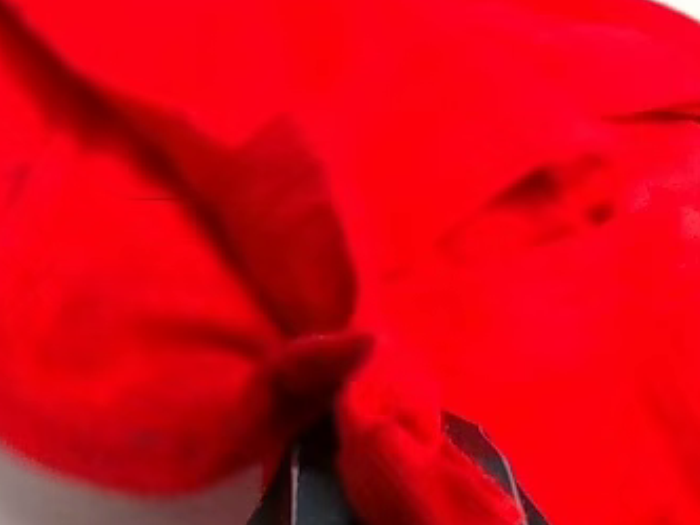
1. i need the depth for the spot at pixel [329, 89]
16.4cm
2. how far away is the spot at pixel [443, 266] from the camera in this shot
13.8cm
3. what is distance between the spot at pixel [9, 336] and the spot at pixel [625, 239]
11.0cm
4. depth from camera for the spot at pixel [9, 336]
11.3cm
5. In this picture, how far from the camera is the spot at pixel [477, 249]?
14.4cm
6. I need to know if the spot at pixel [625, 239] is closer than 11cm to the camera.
no
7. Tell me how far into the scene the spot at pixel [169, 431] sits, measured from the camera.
10.6cm
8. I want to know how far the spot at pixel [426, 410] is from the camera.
7.5cm
